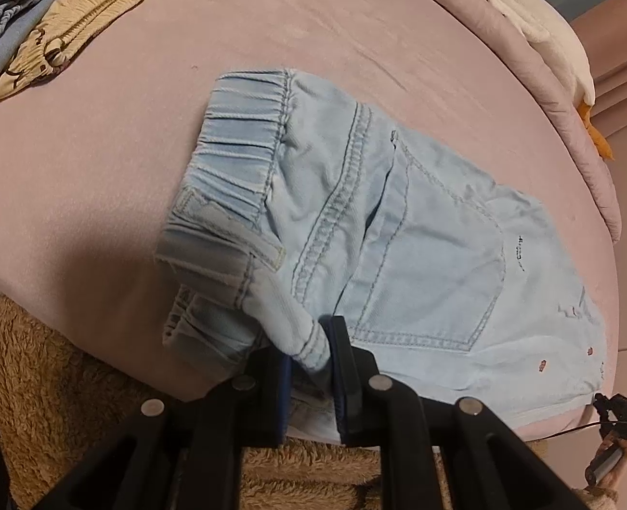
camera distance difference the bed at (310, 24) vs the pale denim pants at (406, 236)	3.0 cm
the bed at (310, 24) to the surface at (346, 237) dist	18.6 cm
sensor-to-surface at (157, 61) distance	12.6 cm
